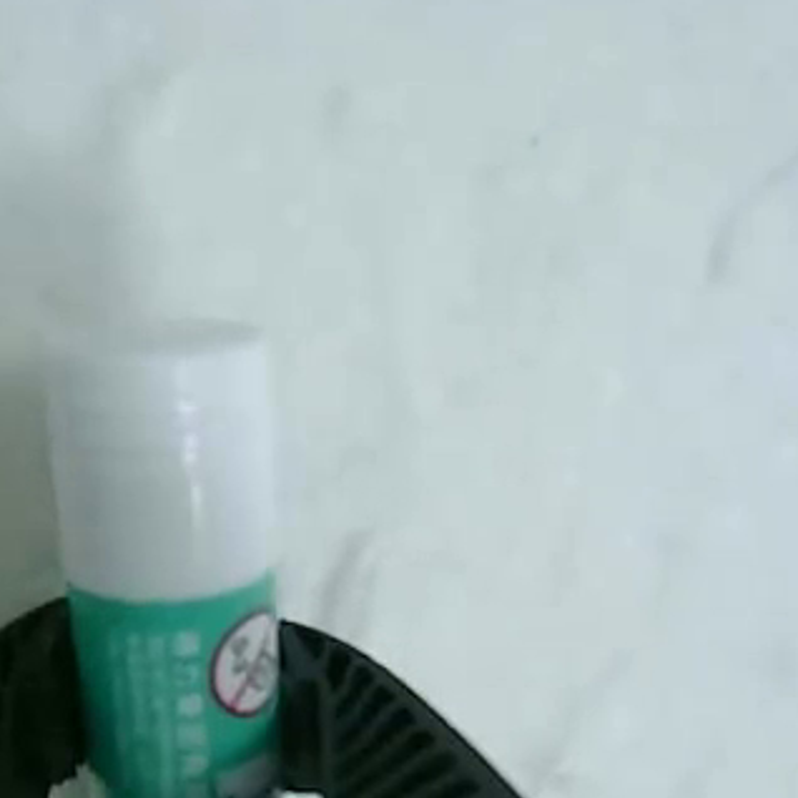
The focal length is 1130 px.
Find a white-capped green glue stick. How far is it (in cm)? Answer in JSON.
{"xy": [169, 751], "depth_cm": 12.0}
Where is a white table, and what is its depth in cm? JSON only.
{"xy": [678, 302], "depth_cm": 15.0}
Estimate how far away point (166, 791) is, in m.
0.121
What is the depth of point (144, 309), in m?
0.137
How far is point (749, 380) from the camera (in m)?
0.152
